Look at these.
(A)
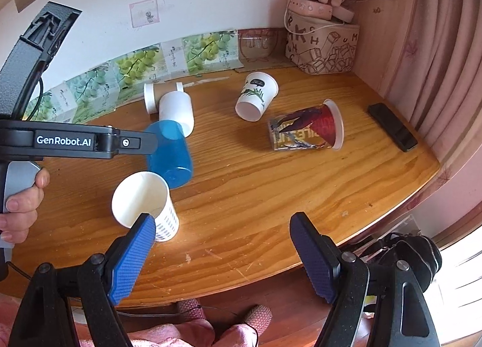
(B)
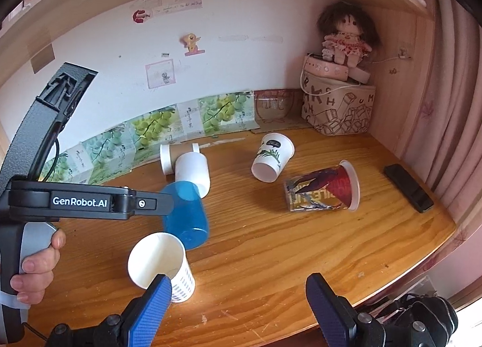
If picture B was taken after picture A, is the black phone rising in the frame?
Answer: no
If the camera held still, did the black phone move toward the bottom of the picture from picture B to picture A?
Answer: no
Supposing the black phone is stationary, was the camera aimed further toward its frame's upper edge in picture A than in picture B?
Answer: no
